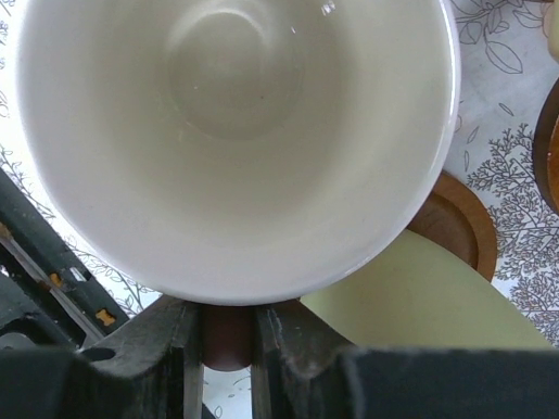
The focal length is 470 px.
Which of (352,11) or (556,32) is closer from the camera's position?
(352,11)

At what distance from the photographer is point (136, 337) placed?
8.1 cm

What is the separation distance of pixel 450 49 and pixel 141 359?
0.257ft

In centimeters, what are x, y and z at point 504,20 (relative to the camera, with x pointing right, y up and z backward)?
(9.0, 7.7, -19.8)

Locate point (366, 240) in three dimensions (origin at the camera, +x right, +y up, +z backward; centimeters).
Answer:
(1.8, -0.7, -10.4)

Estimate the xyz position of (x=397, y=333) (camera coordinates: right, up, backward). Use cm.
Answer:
(3.3, -3.6, -13.9)

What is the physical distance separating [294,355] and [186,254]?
40 millimetres

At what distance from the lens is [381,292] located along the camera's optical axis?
0.157 meters

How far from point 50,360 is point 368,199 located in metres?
0.085

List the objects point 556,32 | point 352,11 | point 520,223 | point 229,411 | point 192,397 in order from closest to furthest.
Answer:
point 192,397 → point 352,11 → point 556,32 → point 520,223 → point 229,411

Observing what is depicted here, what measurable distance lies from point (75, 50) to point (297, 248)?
0.209 ft

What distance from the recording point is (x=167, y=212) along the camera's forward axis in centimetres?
10.9

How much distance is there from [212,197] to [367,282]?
7.2 cm

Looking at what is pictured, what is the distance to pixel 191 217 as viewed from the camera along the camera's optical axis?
11.1cm

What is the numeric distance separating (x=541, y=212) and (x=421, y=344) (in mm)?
143

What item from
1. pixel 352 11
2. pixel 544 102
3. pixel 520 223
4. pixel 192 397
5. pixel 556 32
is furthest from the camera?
pixel 520 223

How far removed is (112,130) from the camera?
0.107m

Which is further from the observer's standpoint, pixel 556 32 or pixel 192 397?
pixel 556 32

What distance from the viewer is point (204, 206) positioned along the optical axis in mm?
115

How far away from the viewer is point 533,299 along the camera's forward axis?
26.1 cm

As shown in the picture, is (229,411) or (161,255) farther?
(229,411)

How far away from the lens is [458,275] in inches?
6.70

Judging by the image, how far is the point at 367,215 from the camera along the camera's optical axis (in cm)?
10.6
